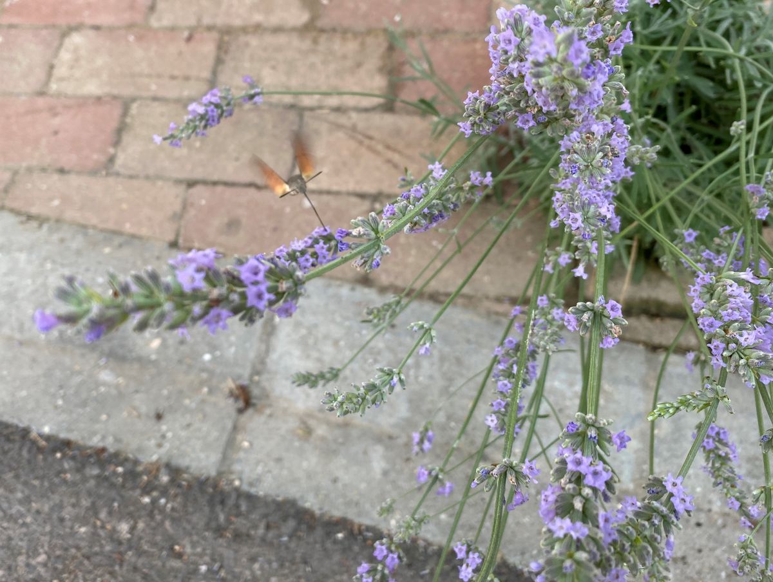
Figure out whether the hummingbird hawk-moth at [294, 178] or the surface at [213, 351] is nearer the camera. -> The hummingbird hawk-moth at [294, 178].
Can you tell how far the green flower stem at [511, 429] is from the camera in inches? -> 18.0 inches.
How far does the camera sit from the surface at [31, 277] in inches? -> 31.2 inches.
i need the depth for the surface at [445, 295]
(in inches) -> 29.8 inches.
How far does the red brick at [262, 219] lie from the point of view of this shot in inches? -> 31.6 inches.
